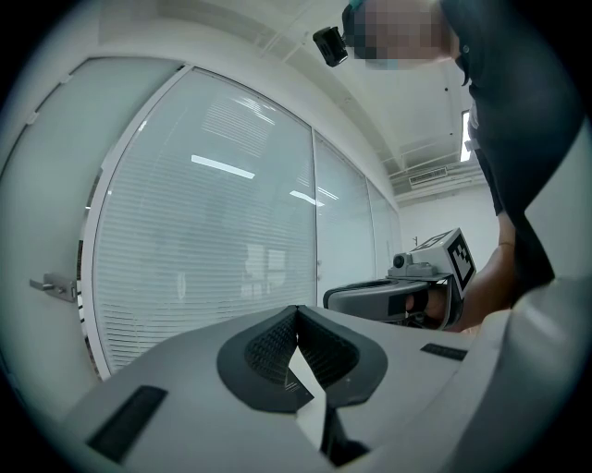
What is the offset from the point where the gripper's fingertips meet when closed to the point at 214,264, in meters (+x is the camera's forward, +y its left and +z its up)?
(0.403, 0.342, -0.057)

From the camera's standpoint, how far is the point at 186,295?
42.4 centimetres

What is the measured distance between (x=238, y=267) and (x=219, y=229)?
181 millimetres

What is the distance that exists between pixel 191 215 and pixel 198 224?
48 millimetres

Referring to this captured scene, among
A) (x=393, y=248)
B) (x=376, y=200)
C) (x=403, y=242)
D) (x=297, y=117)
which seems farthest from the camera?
(x=403, y=242)

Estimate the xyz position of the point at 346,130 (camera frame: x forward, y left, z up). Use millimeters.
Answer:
(1591, -686, 1478)

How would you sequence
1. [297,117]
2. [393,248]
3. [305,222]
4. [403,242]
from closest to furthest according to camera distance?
[305,222]
[297,117]
[393,248]
[403,242]

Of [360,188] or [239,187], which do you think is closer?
[239,187]

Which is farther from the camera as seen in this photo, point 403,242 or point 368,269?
point 403,242

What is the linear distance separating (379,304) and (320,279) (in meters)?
0.79

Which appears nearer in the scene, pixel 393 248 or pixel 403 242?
pixel 393 248

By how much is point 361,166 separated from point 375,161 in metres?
0.94

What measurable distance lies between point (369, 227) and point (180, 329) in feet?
5.78

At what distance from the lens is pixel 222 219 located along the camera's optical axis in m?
0.56

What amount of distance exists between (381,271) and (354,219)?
87.0 cm

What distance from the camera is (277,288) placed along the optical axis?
0.68m

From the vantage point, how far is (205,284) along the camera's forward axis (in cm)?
47.9

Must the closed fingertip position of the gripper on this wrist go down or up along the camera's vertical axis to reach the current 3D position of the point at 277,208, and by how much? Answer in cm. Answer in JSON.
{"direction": "up", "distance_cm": 21.3}

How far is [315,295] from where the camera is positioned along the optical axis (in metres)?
0.83

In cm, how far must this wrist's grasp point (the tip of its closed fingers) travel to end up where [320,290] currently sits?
80.4

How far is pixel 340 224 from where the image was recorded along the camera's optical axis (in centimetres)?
110.4

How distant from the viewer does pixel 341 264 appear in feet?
3.39

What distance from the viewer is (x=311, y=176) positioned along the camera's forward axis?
3.129ft

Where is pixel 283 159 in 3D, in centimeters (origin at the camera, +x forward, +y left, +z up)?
(81.7, 8.3, 49.8)

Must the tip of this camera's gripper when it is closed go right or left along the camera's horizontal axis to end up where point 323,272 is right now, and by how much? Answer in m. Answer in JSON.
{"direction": "right", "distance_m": 0.166}

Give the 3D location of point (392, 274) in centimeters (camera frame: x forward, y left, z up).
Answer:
(16.3, -12.8, -5.0)

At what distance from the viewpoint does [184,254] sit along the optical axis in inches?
17.42
